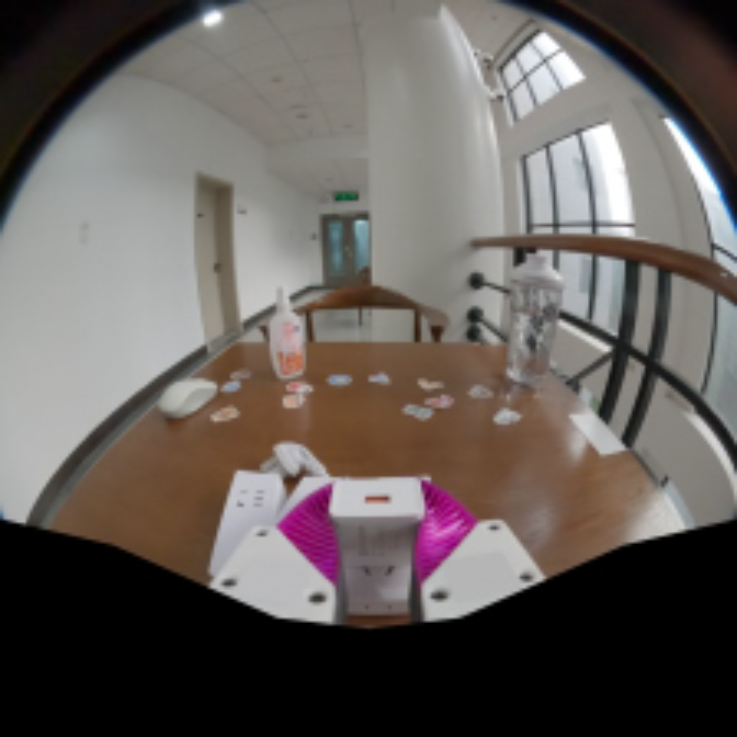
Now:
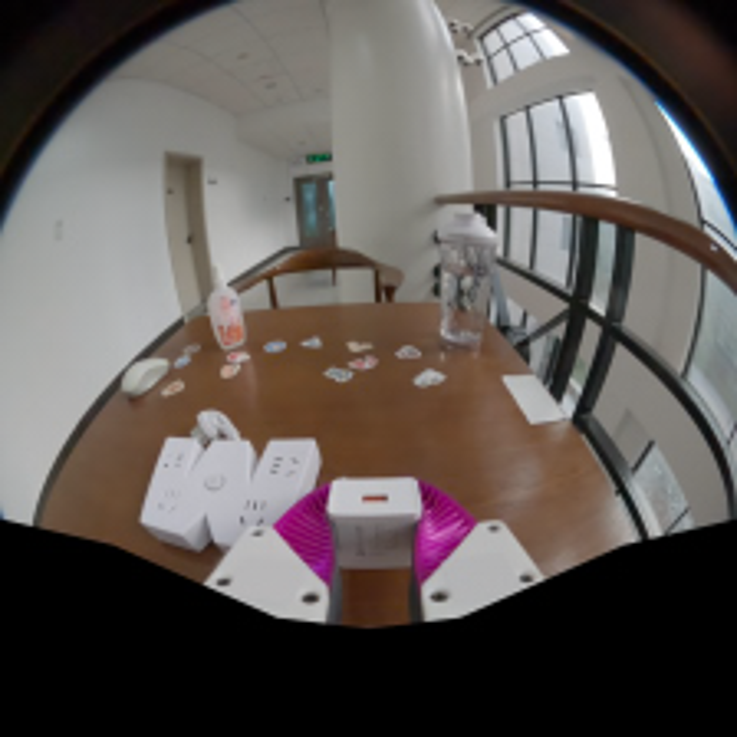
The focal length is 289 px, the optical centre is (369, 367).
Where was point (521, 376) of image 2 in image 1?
[585, 414]
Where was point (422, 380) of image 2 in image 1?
[501, 418]
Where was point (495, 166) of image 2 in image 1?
[517, 208]
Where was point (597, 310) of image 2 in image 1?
[639, 350]
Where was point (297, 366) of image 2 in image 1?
[370, 402]
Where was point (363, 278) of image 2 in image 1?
[402, 318]
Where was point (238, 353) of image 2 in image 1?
[298, 384]
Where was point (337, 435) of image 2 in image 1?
[434, 473]
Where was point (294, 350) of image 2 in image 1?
[362, 385]
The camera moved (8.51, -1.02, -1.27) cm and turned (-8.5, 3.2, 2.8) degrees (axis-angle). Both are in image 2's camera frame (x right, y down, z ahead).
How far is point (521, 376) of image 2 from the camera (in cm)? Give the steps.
Same point in image 1: (585, 414)
Lens distortion: too large to triangulate
Estimated depth ≈ 36.7 cm
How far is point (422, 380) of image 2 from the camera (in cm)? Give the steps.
Same point in image 1: (501, 418)
Lens distortion: too large to triangulate
Estimated depth ≈ 37.1 cm
